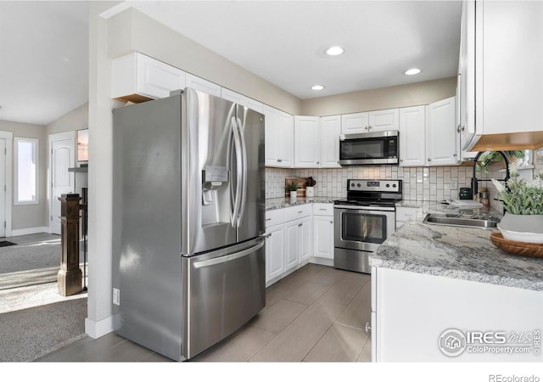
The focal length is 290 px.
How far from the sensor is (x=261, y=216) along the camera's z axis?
249 cm

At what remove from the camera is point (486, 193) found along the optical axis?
3164mm

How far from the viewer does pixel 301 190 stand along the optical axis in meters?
4.63

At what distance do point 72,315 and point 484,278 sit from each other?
2936mm

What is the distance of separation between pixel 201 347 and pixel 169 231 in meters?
0.78

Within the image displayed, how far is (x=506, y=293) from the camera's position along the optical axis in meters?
0.92

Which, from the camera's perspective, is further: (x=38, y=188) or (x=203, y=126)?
(x=38, y=188)

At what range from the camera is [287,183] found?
4.60 meters

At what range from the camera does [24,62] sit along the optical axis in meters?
3.77

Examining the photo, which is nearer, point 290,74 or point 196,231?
point 196,231

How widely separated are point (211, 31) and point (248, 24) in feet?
1.10

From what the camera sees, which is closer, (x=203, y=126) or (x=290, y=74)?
(x=203, y=126)

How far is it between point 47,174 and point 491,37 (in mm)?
7551

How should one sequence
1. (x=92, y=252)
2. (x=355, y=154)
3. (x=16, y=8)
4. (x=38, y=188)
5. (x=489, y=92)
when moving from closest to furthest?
(x=489, y=92) → (x=92, y=252) → (x=16, y=8) → (x=355, y=154) → (x=38, y=188)

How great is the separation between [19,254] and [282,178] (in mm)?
4194

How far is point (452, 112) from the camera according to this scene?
3.21 meters

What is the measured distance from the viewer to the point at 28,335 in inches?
85.5

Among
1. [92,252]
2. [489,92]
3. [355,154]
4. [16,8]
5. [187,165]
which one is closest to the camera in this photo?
[489,92]

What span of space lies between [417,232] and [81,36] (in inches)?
157

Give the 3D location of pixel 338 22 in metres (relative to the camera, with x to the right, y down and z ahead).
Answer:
(0.53, -1.35, 2.35)

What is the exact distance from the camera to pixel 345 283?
11.0ft

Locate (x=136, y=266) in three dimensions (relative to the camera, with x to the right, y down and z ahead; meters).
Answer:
(-0.95, 0.53, 2.06)

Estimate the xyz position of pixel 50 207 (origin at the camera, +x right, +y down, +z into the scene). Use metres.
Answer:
(-4.69, 0.35, 6.23)
